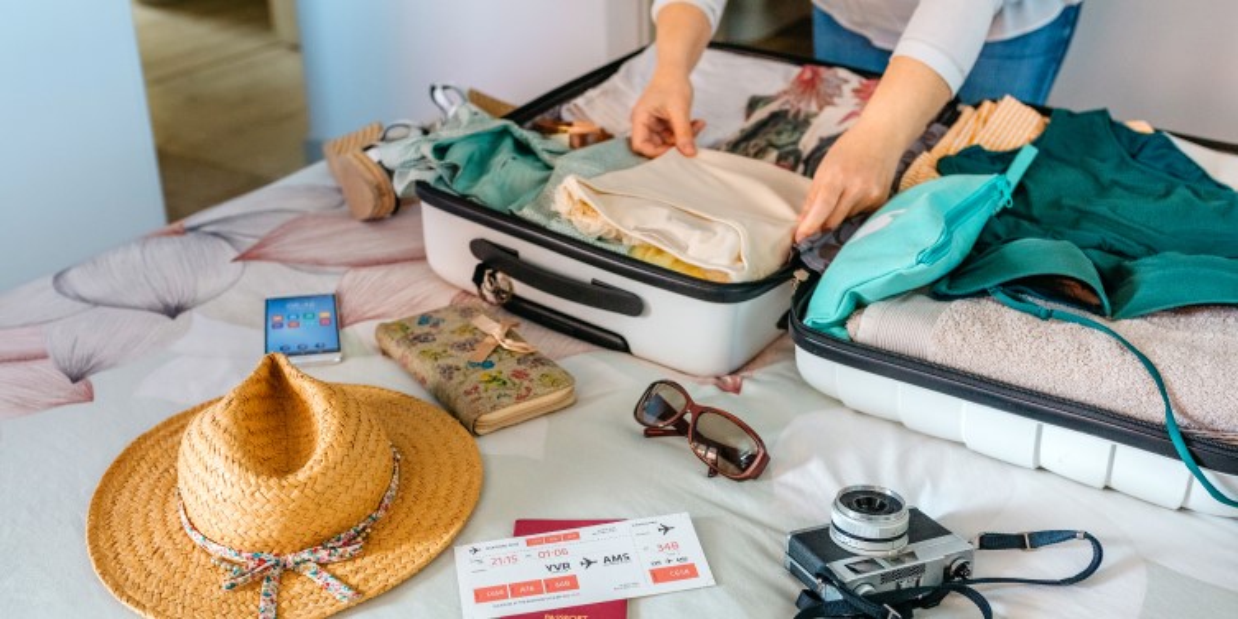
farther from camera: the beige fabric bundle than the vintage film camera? Yes
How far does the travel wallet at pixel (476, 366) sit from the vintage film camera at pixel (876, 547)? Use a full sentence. Taking depth into account, the vintage film camera at pixel (876, 547) and the travel wallet at pixel (476, 366) are 0.43 m apart.
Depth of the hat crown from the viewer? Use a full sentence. Relative to the camera, the hat crown sits at a depth of 1.38 m.
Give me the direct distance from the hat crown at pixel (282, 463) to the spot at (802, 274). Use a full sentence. The estimated distance from the spot at (802, 274) to the hat crown at pixel (282, 463) is 0.51 m.
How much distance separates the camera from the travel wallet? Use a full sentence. The travel wallet lies at roughly 1.56 m from the camera.
